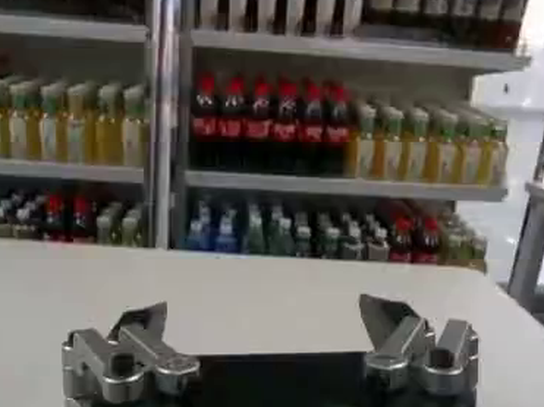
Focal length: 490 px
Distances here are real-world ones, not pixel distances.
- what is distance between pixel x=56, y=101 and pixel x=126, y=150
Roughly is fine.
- 0.2 meters
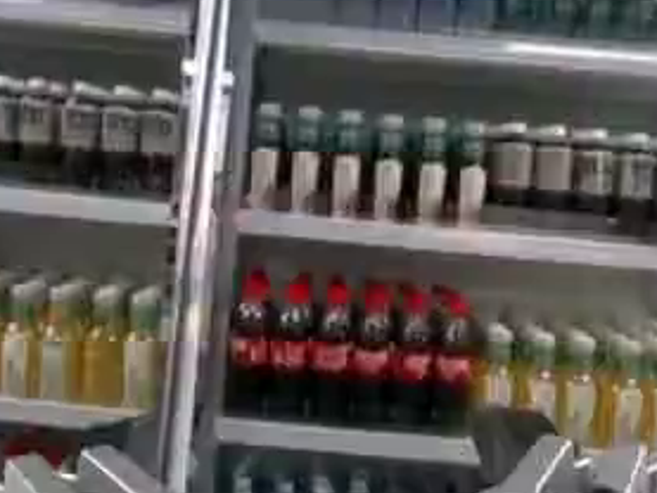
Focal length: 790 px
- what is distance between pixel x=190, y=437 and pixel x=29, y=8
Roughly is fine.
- 0.8 meters
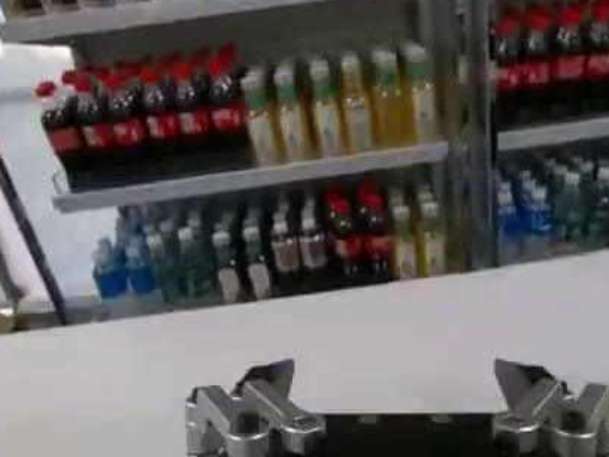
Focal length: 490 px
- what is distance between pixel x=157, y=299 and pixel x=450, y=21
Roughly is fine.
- 0.9 meters
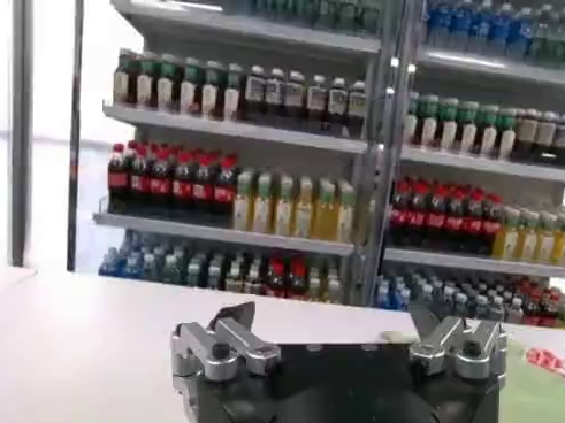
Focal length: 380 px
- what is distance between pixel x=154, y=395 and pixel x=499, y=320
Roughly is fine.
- 1.4 meters
